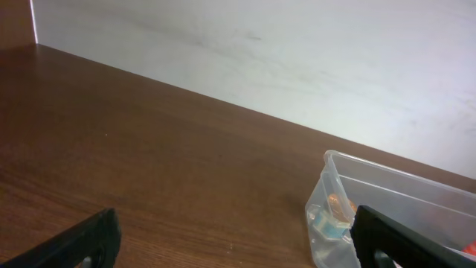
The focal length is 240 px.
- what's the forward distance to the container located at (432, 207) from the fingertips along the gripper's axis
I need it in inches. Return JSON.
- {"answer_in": 8}
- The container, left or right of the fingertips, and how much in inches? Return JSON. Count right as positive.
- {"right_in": 11}
